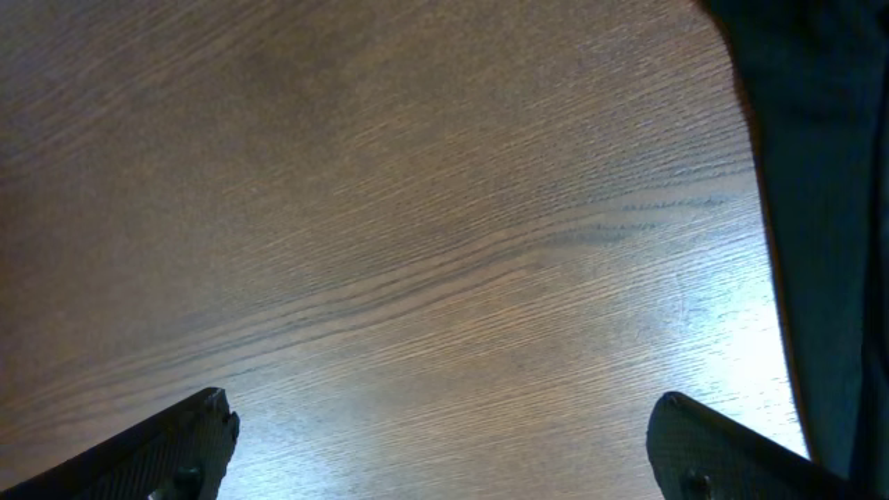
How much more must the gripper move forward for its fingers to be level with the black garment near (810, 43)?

14 cm more.

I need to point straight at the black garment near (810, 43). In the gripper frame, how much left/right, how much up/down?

Go 16 cm to the right and 7 cm up.

